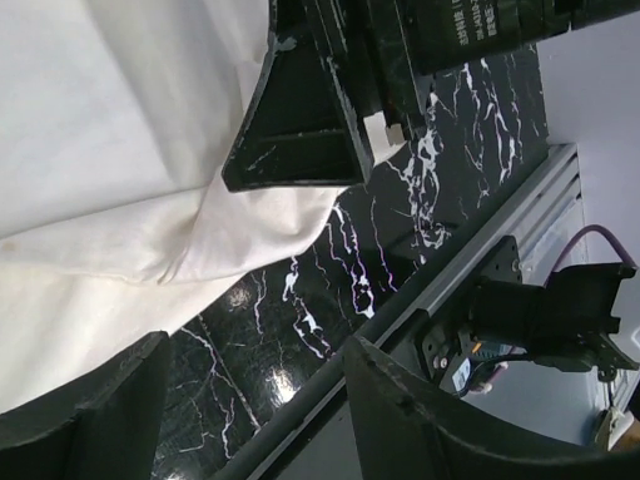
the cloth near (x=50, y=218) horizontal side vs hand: left
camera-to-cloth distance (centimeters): 24.1
